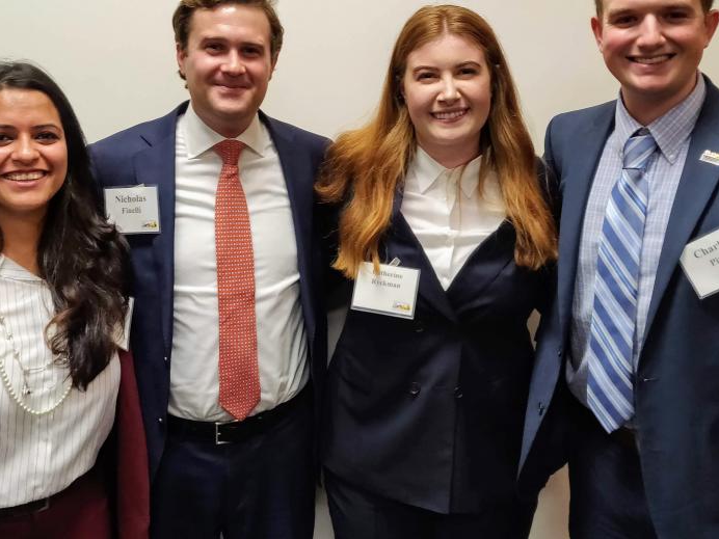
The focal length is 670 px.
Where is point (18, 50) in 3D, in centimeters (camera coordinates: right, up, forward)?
(-108, 69, 209)

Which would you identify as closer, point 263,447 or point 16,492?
point 16,492

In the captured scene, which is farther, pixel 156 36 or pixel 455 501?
pixel 156 36

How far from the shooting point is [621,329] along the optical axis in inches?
61.0

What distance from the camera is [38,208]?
5.02 ft

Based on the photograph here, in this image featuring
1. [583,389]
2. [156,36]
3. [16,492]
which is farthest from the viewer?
[156,36]

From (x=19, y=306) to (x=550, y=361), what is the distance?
4.15ft

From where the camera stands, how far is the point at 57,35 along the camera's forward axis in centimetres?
209

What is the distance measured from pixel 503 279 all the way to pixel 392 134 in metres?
0.52

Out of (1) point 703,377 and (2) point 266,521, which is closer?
(1) point 703,377

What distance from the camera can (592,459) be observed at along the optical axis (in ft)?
5.67

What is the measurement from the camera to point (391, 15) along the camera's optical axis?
7.22 ft

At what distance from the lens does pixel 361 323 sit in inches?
71.9

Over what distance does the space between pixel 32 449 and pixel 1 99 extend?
76 centimetres

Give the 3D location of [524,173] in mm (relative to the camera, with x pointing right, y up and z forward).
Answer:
(449, 261, 1851)

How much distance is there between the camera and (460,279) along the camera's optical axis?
67.9 inches

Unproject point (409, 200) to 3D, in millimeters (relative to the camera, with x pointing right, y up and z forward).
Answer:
(136, 187, 1835)

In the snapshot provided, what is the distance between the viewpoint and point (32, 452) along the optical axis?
1.42 metres

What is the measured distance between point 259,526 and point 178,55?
4.40 ft

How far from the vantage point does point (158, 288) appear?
5.64 ft

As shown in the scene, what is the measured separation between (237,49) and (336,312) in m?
0.88

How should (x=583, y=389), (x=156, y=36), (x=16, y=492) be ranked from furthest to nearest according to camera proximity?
(x=156, y=36) → (x=583, y=389) → (x=16, y=492)

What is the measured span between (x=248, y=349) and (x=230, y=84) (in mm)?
702
